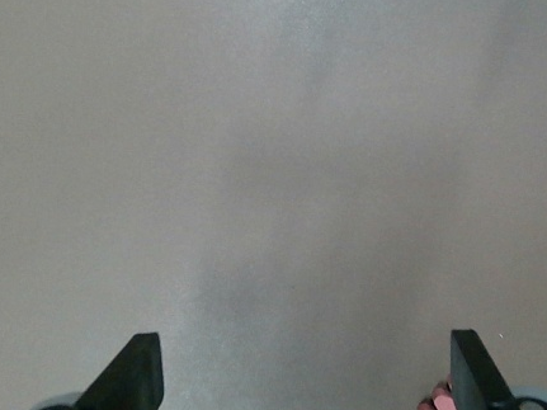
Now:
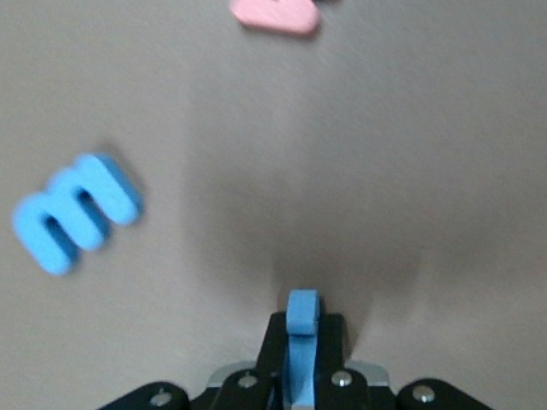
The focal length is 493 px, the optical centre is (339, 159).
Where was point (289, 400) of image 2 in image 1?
on the gripper
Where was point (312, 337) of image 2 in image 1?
on the gripper
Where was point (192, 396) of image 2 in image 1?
on the gripper
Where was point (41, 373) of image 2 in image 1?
out of view
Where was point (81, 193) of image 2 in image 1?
out of view
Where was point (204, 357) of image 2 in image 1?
out of view
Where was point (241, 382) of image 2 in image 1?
on the gripper
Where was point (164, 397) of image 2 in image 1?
on the gripper
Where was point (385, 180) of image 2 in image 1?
out of view
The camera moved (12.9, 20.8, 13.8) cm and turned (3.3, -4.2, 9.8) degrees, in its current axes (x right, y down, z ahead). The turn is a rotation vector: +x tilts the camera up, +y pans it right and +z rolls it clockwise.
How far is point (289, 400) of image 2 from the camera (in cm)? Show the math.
Match in image 1: it moves with the camera, so can't triangulate
Depth by eye ≈ 14.1 cm
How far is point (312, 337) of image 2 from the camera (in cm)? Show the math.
Match in image 1: it moves with the camera, so can't triangulate
Depth by eye ≈ 14.6 cm
